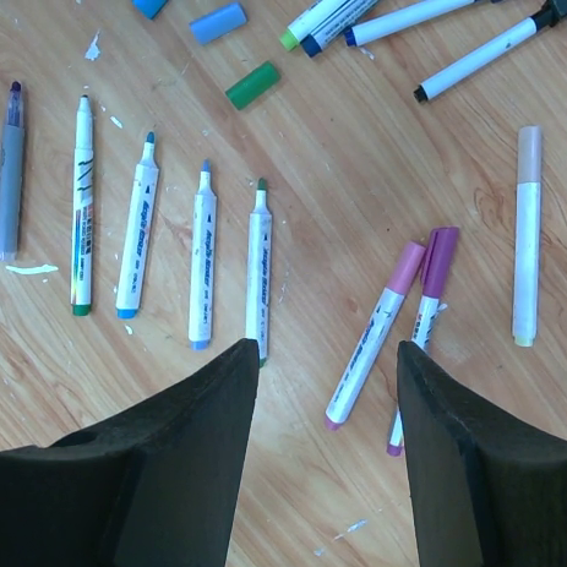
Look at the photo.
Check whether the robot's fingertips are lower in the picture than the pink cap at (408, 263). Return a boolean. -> True
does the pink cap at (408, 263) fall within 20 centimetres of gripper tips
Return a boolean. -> True
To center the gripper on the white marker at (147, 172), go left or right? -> Left
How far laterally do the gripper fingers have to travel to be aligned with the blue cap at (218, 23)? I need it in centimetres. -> 6.4 centimetres to the left
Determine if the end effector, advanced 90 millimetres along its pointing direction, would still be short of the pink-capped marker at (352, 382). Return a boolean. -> False
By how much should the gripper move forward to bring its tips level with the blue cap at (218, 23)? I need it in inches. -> 7.8 inches
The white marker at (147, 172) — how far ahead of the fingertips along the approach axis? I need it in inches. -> 5.8 inches
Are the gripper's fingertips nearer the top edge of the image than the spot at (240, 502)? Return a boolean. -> True
